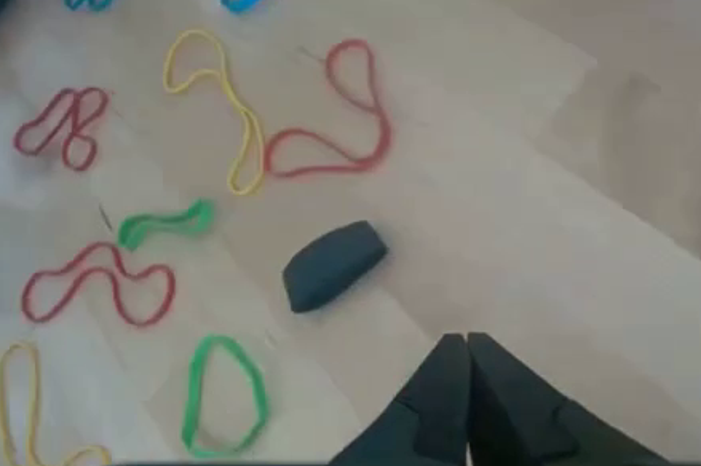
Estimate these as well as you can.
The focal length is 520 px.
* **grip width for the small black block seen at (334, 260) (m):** 0.027
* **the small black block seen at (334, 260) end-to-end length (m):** 0.050
